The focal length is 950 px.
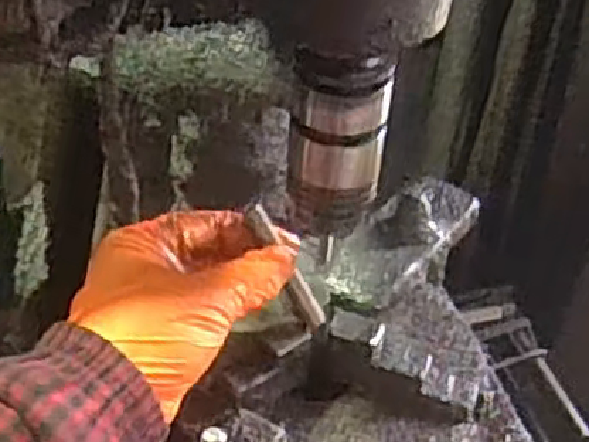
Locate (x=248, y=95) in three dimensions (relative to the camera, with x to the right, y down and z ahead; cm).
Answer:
(-2.7, -7.2, 57.2)

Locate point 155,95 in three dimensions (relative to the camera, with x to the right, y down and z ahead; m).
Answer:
(-0.083, -0.073, 0.580)

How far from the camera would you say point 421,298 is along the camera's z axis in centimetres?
57.9

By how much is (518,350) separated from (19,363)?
0.813 metres

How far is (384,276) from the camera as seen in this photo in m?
0.564

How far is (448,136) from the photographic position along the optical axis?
1442mm

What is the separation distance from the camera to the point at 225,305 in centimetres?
44.4

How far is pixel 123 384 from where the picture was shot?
0.400 metres

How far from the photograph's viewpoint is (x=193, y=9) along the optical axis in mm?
583

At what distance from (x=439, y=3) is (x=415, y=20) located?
0.019 meters

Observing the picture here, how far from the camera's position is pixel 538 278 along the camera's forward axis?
56.48 inches

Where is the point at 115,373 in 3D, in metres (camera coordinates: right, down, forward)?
(-0.076, 0.065, 0.400)

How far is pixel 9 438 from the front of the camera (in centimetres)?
36.9

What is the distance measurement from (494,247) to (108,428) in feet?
4.072

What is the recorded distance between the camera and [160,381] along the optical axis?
1.365ft
